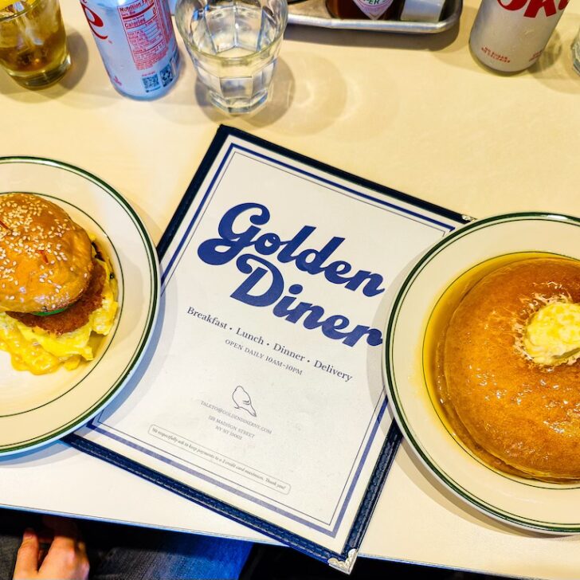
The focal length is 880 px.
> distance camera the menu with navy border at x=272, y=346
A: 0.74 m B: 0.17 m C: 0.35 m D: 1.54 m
A: 0.74 m
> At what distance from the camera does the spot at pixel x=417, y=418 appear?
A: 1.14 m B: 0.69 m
B: 0.69 m
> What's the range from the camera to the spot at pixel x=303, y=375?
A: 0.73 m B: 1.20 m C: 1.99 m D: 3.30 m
A: 0.73 m
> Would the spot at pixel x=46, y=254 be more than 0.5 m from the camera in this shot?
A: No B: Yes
B: Yes
